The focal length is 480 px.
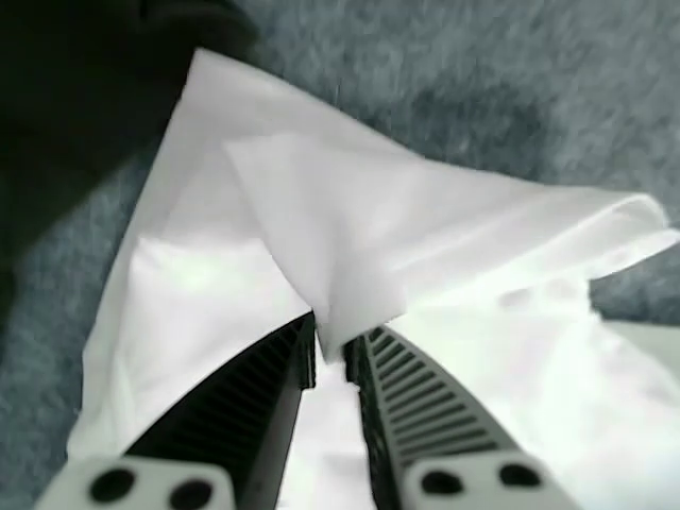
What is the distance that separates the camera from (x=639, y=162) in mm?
148

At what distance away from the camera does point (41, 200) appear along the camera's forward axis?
15.3cm

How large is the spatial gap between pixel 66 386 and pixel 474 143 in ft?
0.547

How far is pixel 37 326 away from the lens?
0.169 metres

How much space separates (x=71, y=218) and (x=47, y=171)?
1.6 centimetres

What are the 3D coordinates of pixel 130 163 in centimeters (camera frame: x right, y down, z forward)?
(-6.3, -2.7, 15.1)

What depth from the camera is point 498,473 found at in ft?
0.248

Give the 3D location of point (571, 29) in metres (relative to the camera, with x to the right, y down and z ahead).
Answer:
(0.066, -0.061, 0.134)

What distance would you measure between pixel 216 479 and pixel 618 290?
0.484 feet

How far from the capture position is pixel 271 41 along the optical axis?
136 millimetres

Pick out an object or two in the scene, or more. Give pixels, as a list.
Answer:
- white shirt [425,245]

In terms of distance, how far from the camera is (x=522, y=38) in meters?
0.135

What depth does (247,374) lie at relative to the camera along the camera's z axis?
0.106 meters

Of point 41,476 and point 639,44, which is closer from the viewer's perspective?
point 639,44

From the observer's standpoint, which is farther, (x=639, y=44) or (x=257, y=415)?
(x=639, y=44)

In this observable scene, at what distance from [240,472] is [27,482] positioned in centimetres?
17.0

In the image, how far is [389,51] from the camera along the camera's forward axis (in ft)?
0.441

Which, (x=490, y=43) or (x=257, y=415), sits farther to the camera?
(x=490, y=43)
